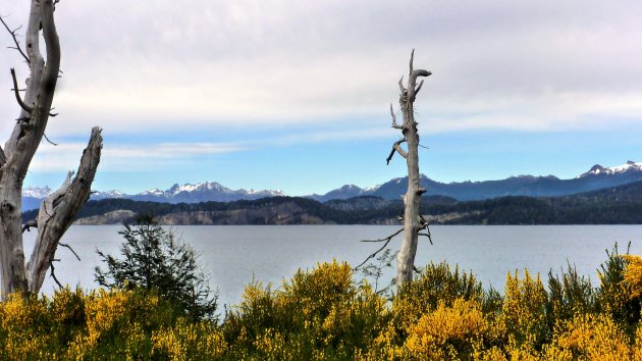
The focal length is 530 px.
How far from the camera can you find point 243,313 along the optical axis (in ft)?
29.7

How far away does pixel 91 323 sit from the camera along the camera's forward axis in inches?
306

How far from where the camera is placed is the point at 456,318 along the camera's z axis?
299 inches

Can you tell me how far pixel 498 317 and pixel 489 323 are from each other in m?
0.52

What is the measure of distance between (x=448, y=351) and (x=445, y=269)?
361cm

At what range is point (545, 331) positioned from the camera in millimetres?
8023

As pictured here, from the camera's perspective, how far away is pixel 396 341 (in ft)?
26.5

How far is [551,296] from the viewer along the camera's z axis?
29.6 feet

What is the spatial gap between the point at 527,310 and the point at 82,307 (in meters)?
7.37

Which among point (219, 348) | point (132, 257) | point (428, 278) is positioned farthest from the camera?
point (132, 257)

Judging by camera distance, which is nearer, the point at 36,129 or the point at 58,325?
the point at 58,325

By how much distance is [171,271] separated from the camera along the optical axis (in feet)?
89.5

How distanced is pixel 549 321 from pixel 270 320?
14.7 ft

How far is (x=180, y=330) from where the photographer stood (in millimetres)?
6906

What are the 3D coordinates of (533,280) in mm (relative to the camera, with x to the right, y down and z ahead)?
(3611, 1706, 9000)

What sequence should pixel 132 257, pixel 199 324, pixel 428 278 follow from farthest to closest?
pixel 132 257 → pixel 428 278 → pixel 199 324

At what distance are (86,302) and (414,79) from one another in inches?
488

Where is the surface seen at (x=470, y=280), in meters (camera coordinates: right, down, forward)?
(3.09, 2.08, 10.96)

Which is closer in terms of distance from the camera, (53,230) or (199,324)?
(199,324)

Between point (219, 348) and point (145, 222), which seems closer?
point (219, 348)

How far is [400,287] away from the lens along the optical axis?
39.8 feet

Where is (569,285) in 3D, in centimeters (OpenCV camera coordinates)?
(426, 180, 910)

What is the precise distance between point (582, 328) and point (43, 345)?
23.5ft
